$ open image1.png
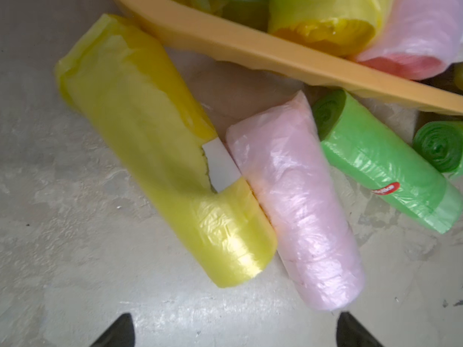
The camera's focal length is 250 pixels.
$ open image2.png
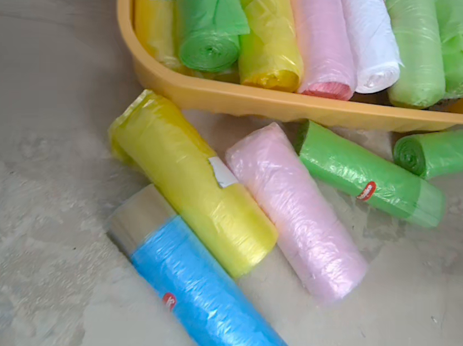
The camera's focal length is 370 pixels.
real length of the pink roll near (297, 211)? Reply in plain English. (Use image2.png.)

Lengthwise, the pink roll near (297, 211) comes in at around 133 millimetres.

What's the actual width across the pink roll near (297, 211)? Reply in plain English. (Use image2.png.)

A gripper closing on the pink roll near (297, 211) needs an opening of about 42 millimetres.

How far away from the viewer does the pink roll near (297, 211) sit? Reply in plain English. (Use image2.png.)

The range from the camera to the pink roll near (297, 211) is 276 millimetres.

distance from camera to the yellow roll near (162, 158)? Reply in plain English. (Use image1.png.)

The distance between the camera and the yellow roll near (162, 158) comes out to 115 millimetres.

